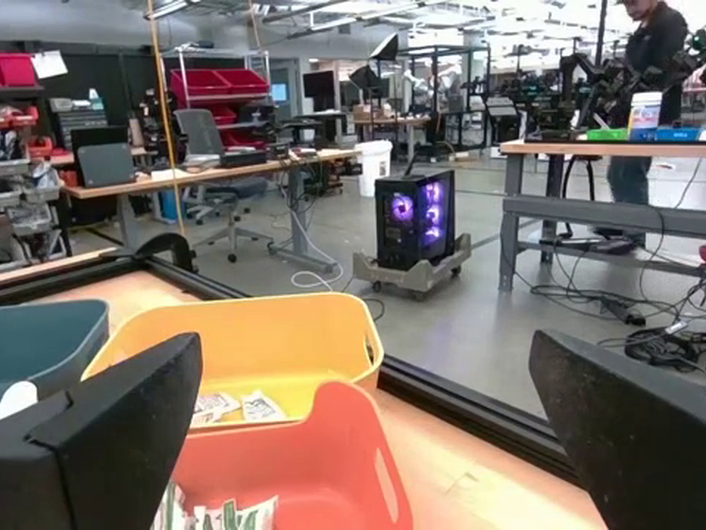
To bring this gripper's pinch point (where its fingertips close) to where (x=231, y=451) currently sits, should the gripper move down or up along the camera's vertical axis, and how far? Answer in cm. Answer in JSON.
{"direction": "down", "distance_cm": 10.0}

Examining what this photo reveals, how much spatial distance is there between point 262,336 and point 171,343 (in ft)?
1.146

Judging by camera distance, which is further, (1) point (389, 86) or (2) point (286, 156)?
(1) point (389, 86)

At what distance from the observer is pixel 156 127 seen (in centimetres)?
324.9

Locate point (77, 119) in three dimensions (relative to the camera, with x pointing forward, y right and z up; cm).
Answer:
(286.2, -174.5, 91.6)

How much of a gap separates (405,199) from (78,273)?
171.6 cm

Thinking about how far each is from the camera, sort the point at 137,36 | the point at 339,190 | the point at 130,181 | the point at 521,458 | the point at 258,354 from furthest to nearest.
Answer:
the point at 339,190
the point at 137,36
the point at 130,181
the point at 258,354
the point at 521,458

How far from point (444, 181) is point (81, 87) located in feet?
8.859

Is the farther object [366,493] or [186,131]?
[186,131]

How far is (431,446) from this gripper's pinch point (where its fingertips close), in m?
0.276

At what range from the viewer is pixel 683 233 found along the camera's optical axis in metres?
1.663

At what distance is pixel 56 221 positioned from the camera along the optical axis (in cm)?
207.1

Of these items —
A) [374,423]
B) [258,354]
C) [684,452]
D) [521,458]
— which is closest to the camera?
[684,452]

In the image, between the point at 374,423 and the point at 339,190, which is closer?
the point at 374,423

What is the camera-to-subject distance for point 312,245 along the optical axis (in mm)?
3046

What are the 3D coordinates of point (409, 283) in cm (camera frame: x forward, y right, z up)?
(230.3, 26.3, -8.8)

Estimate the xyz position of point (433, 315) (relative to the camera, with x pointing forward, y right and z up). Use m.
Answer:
(2.142, 0.349, -0.225)

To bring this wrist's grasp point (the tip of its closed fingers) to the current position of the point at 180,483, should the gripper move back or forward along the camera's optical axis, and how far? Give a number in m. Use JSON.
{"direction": "forward", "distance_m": 0.187}

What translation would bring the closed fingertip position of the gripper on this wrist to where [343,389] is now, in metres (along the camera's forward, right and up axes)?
(0.186, -0.009, -0.058)

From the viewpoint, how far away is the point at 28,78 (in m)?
1.902

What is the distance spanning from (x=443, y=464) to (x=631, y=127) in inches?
64.66

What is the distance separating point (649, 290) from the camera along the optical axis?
2.228 m

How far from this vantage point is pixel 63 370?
32.3cm

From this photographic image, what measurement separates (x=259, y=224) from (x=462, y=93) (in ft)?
7.313

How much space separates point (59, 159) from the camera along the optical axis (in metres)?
1.997

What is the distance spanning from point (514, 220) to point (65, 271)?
1.876 m

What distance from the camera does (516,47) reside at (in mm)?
4263
